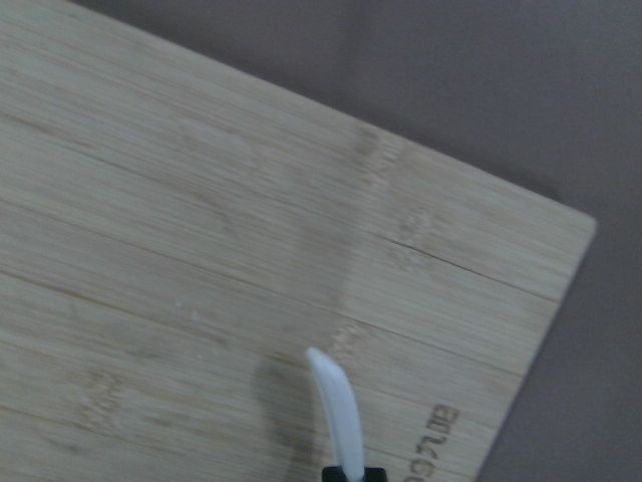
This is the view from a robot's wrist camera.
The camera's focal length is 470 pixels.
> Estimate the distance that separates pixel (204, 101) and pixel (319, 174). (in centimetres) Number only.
4.3
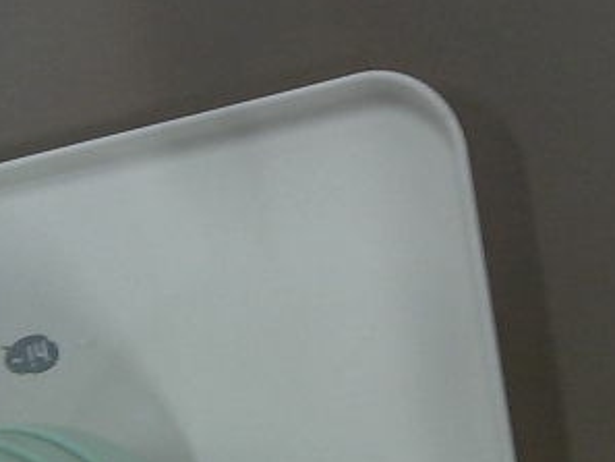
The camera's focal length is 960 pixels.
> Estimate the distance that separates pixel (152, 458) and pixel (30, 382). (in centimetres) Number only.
6.7
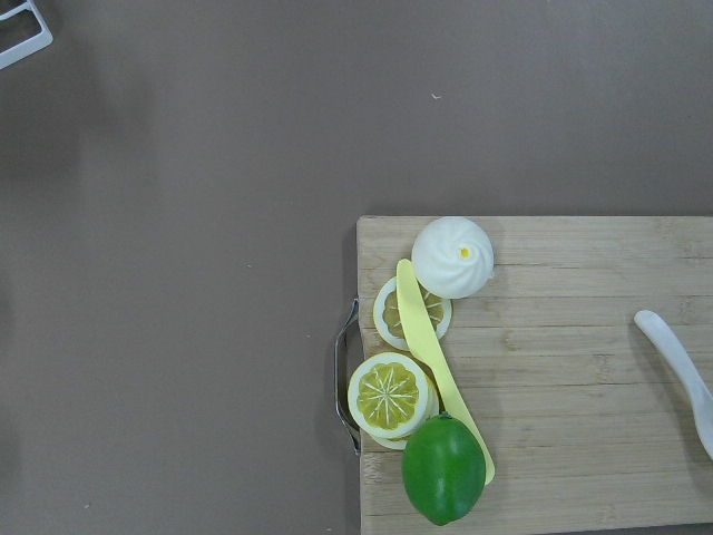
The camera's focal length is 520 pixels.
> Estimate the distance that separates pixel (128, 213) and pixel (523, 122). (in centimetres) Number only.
32.0
